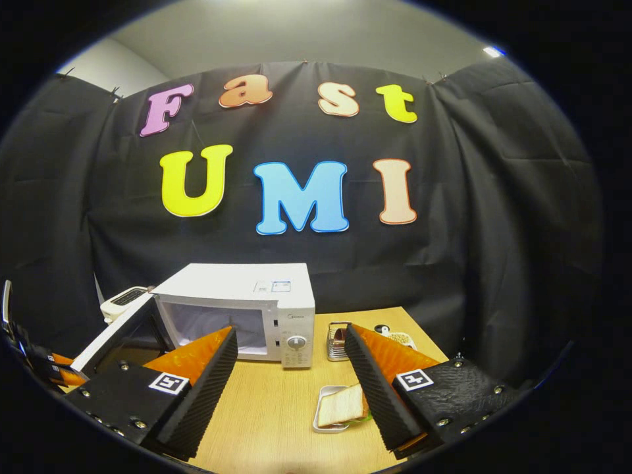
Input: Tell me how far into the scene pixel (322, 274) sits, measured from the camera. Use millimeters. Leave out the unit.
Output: 777
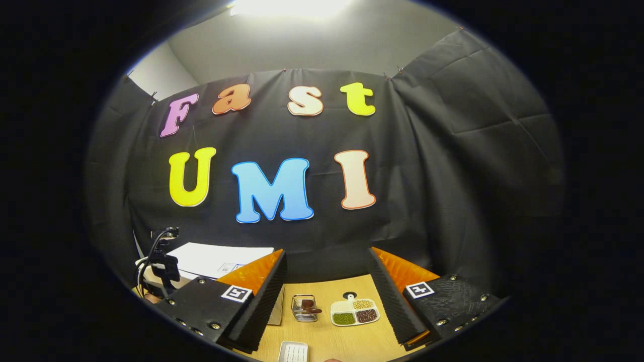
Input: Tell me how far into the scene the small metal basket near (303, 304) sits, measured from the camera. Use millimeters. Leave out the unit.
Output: 355
